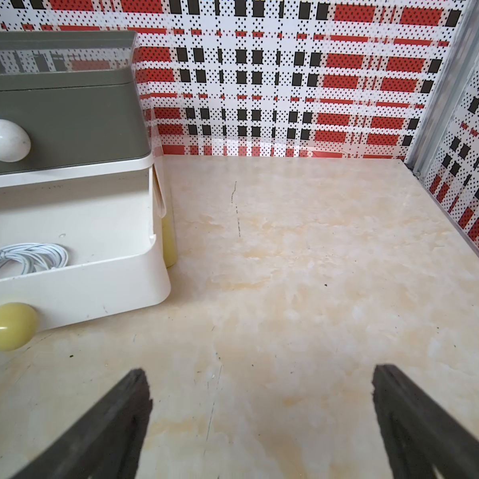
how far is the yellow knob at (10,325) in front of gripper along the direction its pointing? 0.068 m
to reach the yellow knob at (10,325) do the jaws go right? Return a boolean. False
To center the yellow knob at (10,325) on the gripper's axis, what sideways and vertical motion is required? Left: 0.163 m, down: 0.038 m
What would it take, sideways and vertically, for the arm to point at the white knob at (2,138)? Left: 0.190 m, up: 0.059 m
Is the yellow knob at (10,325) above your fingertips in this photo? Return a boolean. True
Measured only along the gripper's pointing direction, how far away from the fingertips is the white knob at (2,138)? 0.140 m
